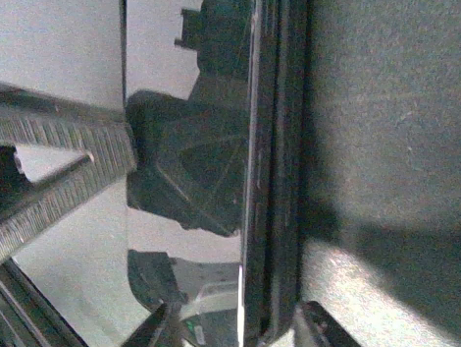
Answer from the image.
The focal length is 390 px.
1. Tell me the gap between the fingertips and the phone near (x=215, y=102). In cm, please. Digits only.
6.1
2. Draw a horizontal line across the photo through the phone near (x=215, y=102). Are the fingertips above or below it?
below
